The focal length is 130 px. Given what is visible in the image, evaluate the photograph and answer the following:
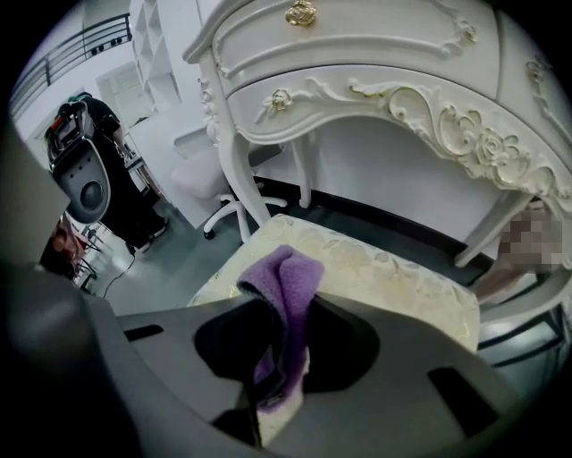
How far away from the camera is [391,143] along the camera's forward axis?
39.1cm

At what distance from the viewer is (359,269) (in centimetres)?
12.6

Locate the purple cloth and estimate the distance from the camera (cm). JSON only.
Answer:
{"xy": [289, 287], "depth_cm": 9.2}

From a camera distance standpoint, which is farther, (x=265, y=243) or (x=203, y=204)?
(x=203, y=204)

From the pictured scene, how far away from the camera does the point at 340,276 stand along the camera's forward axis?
0.124 m

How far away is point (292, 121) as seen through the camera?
6.06 inches

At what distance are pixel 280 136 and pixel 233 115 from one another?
13.6cm

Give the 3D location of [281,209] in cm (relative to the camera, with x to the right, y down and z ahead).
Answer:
(-4.5, -9.7, 82.6)

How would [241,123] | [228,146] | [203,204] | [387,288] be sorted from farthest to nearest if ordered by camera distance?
[203,204]
[228,146]
[241,123]
[387,288]

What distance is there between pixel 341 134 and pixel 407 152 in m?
0.270

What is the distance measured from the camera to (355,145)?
1.576 feet

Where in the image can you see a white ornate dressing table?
(403,80)

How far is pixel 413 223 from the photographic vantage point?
0.517 metres

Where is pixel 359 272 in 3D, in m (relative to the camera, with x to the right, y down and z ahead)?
(0.072, 0.048, 0.124)

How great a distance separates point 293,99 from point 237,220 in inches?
31.06

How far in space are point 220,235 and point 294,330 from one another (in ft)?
2.682

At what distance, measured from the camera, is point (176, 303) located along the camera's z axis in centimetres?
55.6

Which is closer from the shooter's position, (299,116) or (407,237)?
(299,116)

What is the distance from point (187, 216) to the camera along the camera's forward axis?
78.2cm
